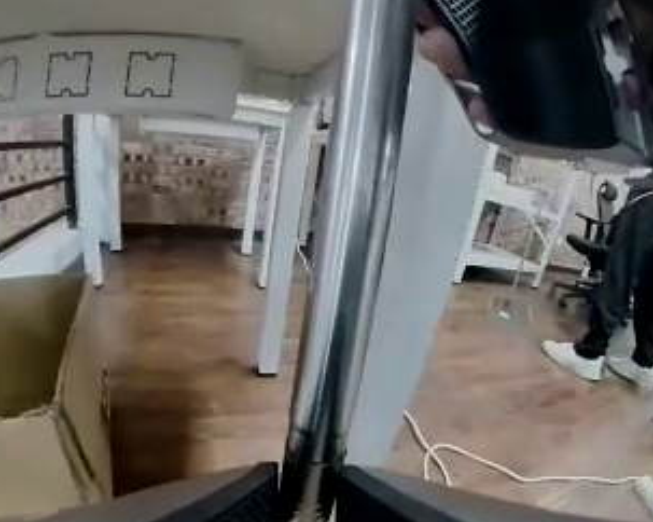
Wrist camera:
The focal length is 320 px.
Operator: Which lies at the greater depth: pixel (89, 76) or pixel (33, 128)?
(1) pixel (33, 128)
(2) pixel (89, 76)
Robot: (1) pixel (33, 128)
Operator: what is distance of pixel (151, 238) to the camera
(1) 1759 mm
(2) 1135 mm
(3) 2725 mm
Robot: (1) 1759 mm
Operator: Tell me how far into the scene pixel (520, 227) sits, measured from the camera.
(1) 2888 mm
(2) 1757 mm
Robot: (1) 2888 mm
